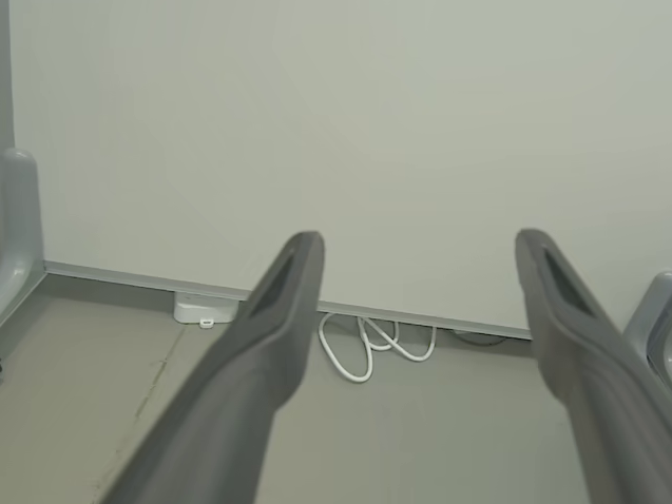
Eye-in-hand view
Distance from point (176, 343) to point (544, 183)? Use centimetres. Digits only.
58.1
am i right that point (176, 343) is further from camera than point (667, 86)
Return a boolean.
True
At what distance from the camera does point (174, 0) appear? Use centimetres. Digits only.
59.5
